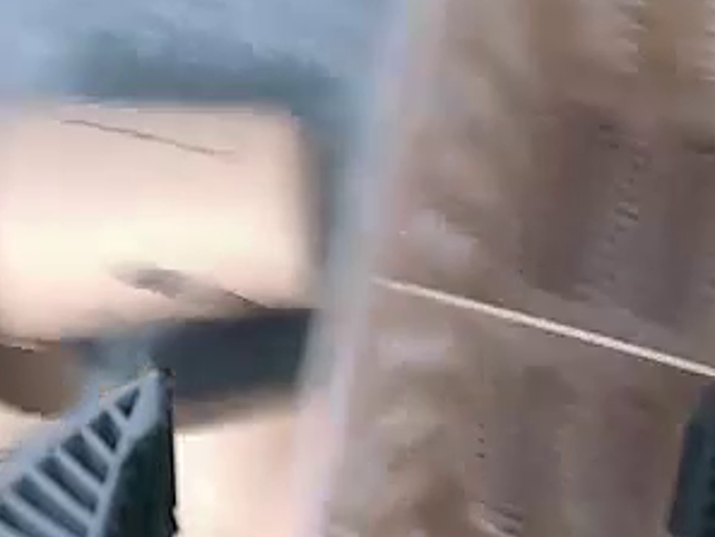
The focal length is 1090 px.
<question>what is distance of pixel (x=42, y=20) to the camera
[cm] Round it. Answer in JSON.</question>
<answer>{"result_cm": 33}</answer>
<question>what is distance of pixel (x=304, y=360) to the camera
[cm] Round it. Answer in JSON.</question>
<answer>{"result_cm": 32}</answer>
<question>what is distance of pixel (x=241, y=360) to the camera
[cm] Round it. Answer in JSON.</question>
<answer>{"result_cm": 32}</answer>
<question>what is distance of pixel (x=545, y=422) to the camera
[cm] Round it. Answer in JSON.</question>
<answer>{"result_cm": 31}</answer>
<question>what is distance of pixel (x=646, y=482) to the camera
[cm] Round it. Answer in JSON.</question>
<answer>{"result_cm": 30}</answer>
